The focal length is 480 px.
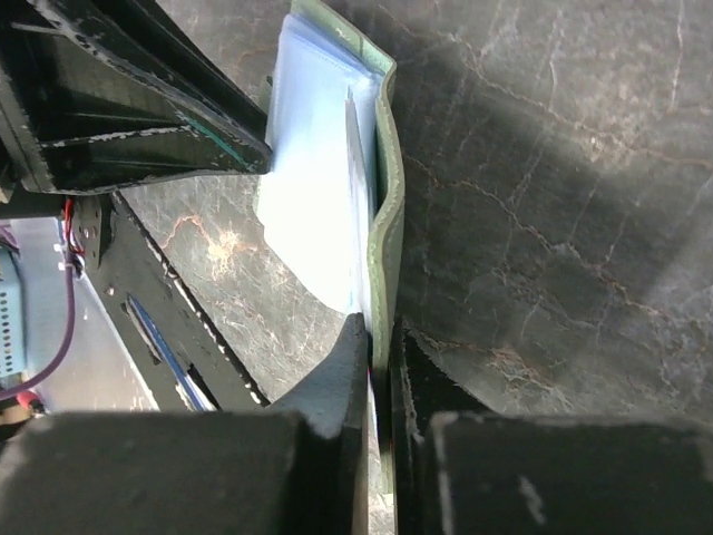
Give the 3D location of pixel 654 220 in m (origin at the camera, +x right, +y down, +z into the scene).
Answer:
(0.073, -0.012, 0.113)

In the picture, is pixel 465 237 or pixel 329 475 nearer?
pixel 329 475

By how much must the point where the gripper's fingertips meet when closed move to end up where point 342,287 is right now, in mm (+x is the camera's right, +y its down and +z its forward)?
(-13, -10, 41)

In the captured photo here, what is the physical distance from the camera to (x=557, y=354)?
5.39 inches

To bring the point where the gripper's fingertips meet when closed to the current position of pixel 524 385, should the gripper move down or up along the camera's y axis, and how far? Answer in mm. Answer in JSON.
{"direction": "down", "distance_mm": 19}

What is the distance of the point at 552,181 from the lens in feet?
0.431

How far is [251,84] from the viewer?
0.772ft

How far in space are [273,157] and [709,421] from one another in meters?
0.173

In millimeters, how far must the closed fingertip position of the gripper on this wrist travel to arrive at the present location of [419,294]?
29

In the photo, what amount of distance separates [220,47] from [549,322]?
21.5cm

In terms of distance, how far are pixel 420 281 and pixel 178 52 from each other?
12.5 cm

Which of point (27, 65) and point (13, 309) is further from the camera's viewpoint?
point (13, 309)

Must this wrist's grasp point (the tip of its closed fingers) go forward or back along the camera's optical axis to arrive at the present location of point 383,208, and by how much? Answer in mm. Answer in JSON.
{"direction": "back", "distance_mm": 35}

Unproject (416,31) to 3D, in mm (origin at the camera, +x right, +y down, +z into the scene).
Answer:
(20, -78, 159)

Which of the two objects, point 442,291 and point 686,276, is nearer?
point 686,276

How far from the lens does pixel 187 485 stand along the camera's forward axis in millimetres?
32

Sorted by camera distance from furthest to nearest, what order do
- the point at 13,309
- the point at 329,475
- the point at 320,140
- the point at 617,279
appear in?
the point at 13,309
the point at 320,140
the point at 617,279
the point at 329,475

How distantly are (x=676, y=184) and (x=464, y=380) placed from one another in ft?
0.293

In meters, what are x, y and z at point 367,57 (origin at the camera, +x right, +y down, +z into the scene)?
(0.004, -0.066, 0.151)

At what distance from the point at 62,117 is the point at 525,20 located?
0.155m

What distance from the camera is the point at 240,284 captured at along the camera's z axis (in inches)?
10.62

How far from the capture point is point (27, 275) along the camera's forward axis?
0.719m

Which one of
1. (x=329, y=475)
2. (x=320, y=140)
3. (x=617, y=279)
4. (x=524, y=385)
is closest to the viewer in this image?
(x=329, y=475)

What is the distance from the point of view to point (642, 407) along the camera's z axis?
0.397 ft

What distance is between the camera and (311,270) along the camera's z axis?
0.670 feet

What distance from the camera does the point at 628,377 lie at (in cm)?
12.2
